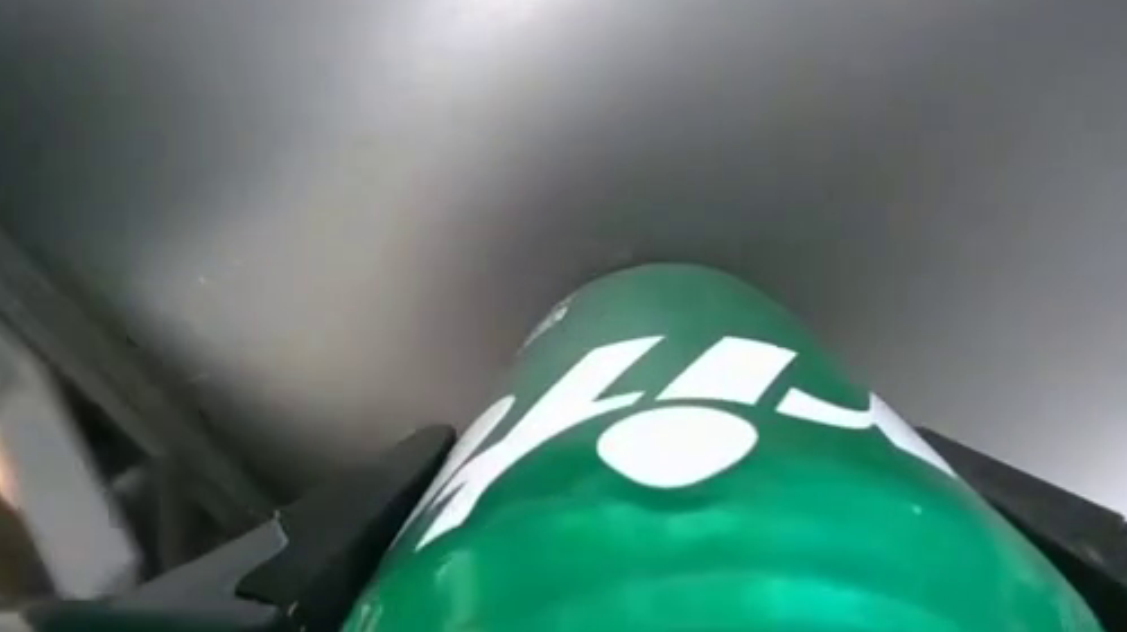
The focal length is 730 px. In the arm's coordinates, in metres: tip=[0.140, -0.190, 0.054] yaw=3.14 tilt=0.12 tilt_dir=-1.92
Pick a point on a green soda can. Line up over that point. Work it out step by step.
Green soda can: at (689, 524)
Spot straight below the gripper: (638, 349)
Gap right in the image: about -0.005 m, ignoring height (the point only appears right of the landing spot because of the viewpoint)
Gap up in the image: about 0.017 m, ignoring height (the point only appears below the landing spot because of the viewpoint)
Image right, in the arm's axes = (cos(yaw), sin(yaw)) = (cos(3.14), sin(3.14)) = (-1.000, 0.002)
Image up, in the arm's axes = (-sin(yaw), cos(yaw)) = (-0.002, -1.000)
Move = gap right * image right + gap up * image up = -0.005 * (-1.000, 0.002) + 0.017 * (-0.002, -1.000) = (0.005, -0.017) m
New position = tip + move = (0.140, -0.190) + (0.005, -0.017) = (0.145, -0.207) m
Distance to move = sqrt(0.005^2 + (-0.017)^2) = 0.018 m
Lined up to begin with (within 0.02 m)? 0.018 < 0.02, so yes
